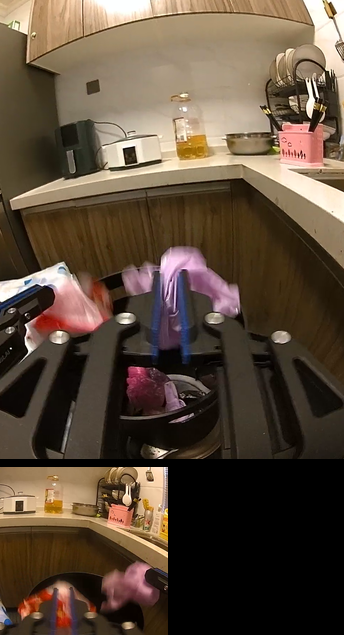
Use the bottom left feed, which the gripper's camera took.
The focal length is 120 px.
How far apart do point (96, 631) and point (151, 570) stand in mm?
109

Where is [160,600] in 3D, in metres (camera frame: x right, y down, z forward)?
(0.245, 0.143, 0.302)

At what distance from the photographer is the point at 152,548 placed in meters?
0.329

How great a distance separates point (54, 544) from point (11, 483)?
0.794 meters

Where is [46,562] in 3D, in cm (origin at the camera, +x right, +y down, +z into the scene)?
(-23.8, 7.4, 74.1)

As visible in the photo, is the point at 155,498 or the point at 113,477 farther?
the point at 113,477

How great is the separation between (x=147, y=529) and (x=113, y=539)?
0.560 m

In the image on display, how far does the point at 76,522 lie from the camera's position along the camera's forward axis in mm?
705

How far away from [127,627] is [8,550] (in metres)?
0.722

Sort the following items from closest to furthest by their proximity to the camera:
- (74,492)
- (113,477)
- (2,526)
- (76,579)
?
(76,579) < (2,526) < (113,477) < (74,492)

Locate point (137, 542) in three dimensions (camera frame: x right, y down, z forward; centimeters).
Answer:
(18.1, -3.3, 38.0)

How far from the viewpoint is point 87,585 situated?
0.306 meters

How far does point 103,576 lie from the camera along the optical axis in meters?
0.627

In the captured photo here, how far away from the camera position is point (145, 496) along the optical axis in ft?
3.026

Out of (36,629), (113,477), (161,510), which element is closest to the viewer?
(36,629)

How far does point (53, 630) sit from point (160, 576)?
123mm

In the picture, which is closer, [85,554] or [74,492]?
[85,554]

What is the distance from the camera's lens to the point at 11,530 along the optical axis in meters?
0.584

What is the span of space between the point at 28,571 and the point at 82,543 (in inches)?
15.53

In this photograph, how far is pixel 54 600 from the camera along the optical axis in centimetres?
9.4

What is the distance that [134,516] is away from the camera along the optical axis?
3.260ft

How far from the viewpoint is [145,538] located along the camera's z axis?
30.66 inches

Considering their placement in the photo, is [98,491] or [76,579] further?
[98,491]
